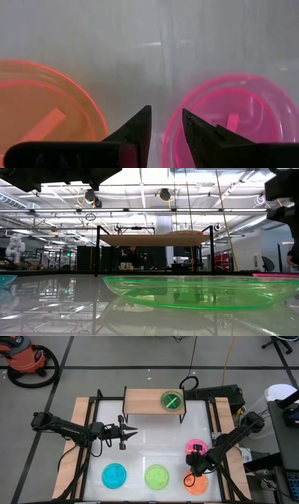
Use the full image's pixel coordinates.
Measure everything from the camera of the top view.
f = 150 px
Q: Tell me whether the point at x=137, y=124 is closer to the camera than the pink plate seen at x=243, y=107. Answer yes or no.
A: yes
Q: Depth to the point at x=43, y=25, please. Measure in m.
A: 0.144
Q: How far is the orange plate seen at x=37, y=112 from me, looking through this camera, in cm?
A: 14.7
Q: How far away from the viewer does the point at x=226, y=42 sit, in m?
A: 0.167
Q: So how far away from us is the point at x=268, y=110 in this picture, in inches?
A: 7.0
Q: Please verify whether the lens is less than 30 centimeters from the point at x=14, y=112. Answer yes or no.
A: yes
